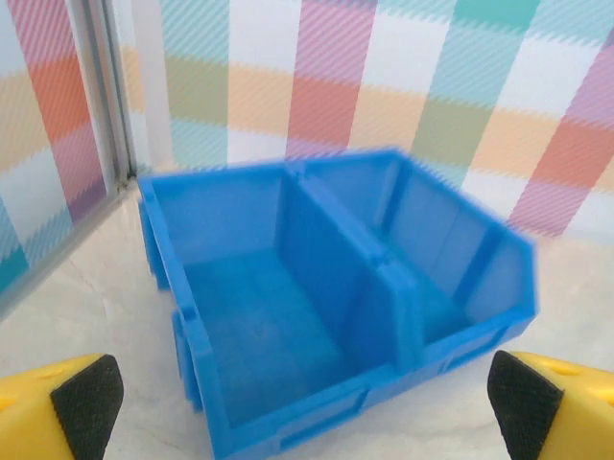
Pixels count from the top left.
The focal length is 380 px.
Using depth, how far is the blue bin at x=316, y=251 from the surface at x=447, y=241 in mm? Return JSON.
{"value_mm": 153}
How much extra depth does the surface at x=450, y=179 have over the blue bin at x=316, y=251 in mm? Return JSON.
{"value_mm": 184}
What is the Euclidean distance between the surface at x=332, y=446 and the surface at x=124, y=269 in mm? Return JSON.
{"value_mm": 273}
